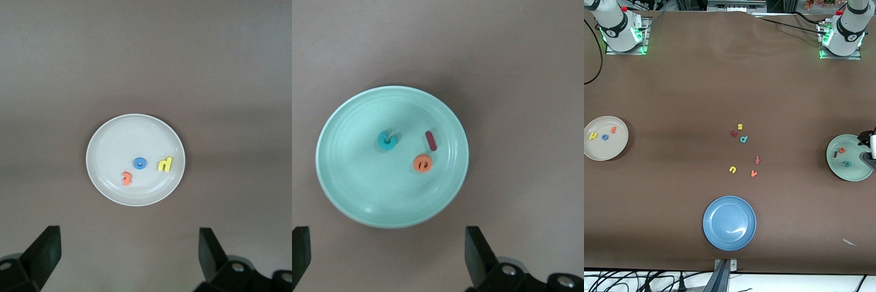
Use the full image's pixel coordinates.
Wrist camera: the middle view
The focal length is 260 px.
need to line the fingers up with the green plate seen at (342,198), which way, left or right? Left.
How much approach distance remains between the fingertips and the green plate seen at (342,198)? About 18.8 centimeters.
